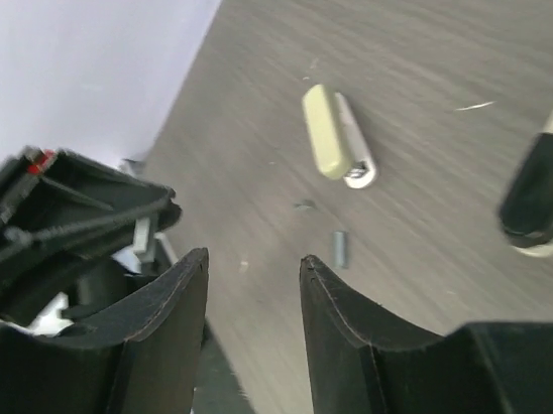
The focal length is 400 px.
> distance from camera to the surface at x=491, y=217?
The z-distance from the camera to the surface at x=491, y=217 is 29.5 centimetres.
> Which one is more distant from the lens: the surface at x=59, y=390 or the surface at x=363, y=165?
Given the surface at x=59, y=390 and the surface at x=363, y=165, the farther one from the lens is the surface at x=363, y=165.
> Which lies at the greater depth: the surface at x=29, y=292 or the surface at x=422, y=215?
Of the surface at x=29, y=292 and the surface at x=422, y=215, the more remote from the camera is the surface at x=422, y=215.
